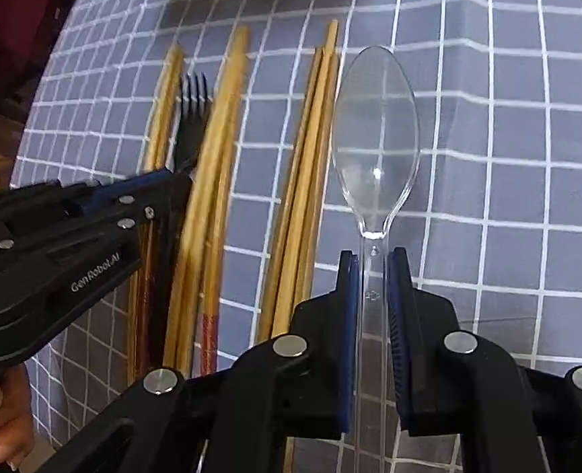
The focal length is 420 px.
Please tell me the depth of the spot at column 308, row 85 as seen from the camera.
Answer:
22.2 centimetres.
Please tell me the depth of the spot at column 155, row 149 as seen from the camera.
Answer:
25.6 centimetres.
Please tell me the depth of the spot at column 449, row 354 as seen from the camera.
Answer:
7.5 centimetres.
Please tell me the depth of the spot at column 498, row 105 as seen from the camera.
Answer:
18.0 centimetres.
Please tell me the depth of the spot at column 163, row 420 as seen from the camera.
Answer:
6.6 centimetres.
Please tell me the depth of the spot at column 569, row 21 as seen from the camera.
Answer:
16.3 centimetres.
